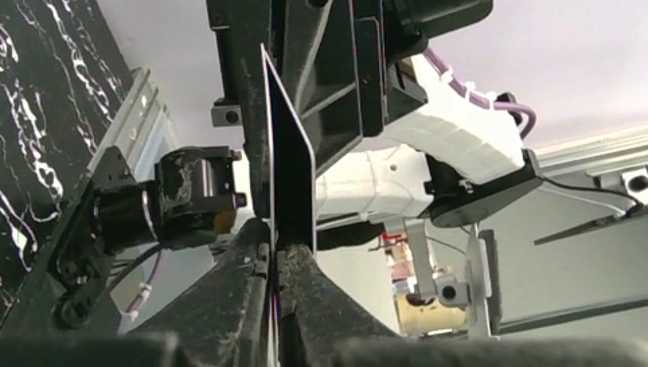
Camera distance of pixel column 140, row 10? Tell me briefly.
Estimated at 72.6 cm.
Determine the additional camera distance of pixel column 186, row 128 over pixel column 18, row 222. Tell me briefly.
Close to 40.1 cm.
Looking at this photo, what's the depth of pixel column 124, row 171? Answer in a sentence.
Pixel column 124, row 171 sits about 64.0 cm away.
